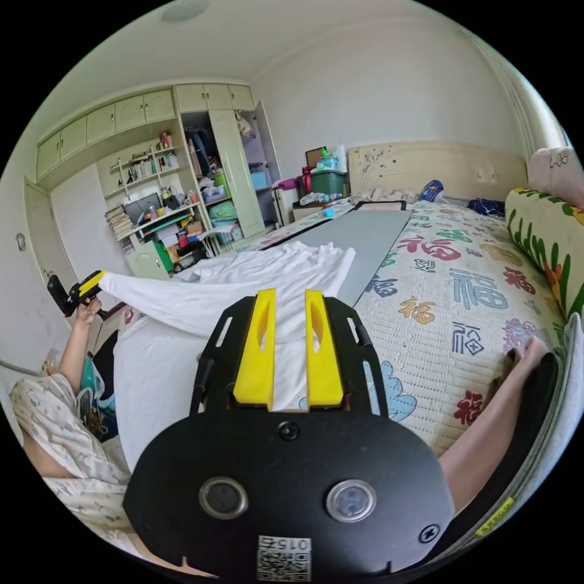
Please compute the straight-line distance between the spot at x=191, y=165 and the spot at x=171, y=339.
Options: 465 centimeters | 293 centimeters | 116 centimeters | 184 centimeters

293 centimeters

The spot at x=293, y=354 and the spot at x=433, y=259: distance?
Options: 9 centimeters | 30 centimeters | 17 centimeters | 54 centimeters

54 centimeters

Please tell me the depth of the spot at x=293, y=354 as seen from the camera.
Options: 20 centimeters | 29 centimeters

29 centimeters

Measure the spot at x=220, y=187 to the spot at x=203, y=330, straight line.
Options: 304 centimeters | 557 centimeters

304 centimeters

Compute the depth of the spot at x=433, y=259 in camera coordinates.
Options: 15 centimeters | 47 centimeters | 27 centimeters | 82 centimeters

47 centimeters

